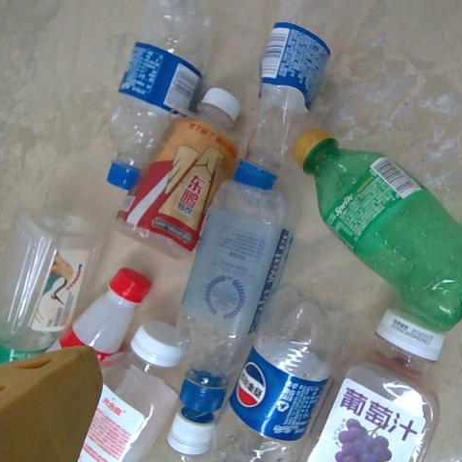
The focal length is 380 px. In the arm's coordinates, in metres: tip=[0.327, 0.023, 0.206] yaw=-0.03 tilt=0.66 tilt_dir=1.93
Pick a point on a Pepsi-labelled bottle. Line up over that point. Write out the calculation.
Pepsi-labelled bottle: pixel (273, 386)
Going straight down, the gripper lands at: (364, 309)
Offset right in the image ≈ -0.050 m
Offset up in the image ≈ -0.044 m
Image right, in the arm's axes = (cos(yaw), sin(yaw)) = (cos(-0.03), sin(-0.03)) = (1.000, -0.030)
Image up, in the arm's axes = (-sin(yaw), cos(yaw)) = (0.030, 1.000)
Move = offset right × image right + offset up × image up = -0.050 × (1.000, -0.030) + (-0.044) × (0.030, 1.000) = (-0.051, -0.042) m
New position = tip + move = (0.327, 0.023) + (-0.051, -0.042) = (0.276, -0.019) m
Length of the move = √((-0.051)² + (-0.042)²) = 0.066 m
Lined up already (within 0.02 m)? 0.066 ≥ 0.02, so no
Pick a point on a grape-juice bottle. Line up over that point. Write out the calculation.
Grape-juice bottle: pixel (370, 423)
Going straight down, the gripper lands at: (364, 309)
Offset right in the image ≈ 0.006 m
Offset up in the image ≈ -0.066 m
Image right, in the arm's axes = (cos(yaw), sin(yaw)) = (cos(-0.03), sin(-0.03)) = (1.000, -0.030)
Image up, in the arm's axes = (-sin(yaw), cos(yaw)) = (0.030, 1.000)
Move = offset right × image right + offset up × image up = 0.006 × (1.000, -0.030) + (-0.066) × (0.030, 1.000) = (0.004, -0.066) m
New position = tip + move = (0.327, 0.023) + (0.004, -0.066) = (0.331, -0.043) m
Length of the move = √(0.004² + (-0.066)²) = 0.066 m
Lined up already (within 0.02 m)? 0.066 ≥ 0.02, so no
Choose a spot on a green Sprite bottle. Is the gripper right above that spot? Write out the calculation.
Green Sprite bottle: pixel (413, 242)
Going straight down, the gripper lands at: (364, 309)
Offset right in the image ≈ 0.035 m
Offset up in the image ≈ 0.043 m
Image right, in the arm's axes = (cos(yaw), sin(yaw)) = (cos(-0.03), sin(-0.03)) = (1.000, -0.030)
Image up, in the arm's axes = (-sin(yaw), cos(yaw)) = (0.030, 1.000)
Move = offset right × image right + offset up × image up = 0.035 × (1.000, -0.030) + 0.043 × (0.030, 1.000) = (0.036, 0.042) m
New position = tip + move = (0.327, 0.023) + (0.036, 0.042) = (0.363, 0.065) m
Length of the move = √(0.036² + 0.042²) = 0.055 m
Lined up (within 0.02 m)? 0.055 ≥ 0.02, so no
